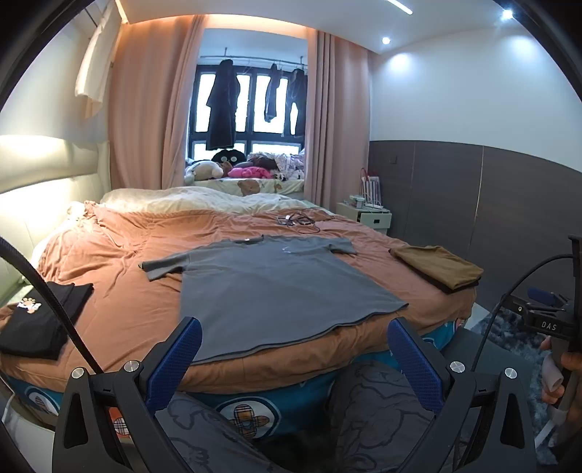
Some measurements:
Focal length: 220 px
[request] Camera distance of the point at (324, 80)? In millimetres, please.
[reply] 1723
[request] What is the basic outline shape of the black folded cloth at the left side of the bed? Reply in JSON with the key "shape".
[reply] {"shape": "rectangle"}
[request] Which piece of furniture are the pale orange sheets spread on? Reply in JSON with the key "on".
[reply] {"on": "bed"}
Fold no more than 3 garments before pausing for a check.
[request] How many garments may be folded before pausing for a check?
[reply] 3 garments
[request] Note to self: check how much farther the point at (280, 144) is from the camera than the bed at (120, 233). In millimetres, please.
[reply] 1975
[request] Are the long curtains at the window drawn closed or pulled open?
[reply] Pulled open
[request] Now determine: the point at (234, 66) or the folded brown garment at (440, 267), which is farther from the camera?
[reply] point at (234, 66)
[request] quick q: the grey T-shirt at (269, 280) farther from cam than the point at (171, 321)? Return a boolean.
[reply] True
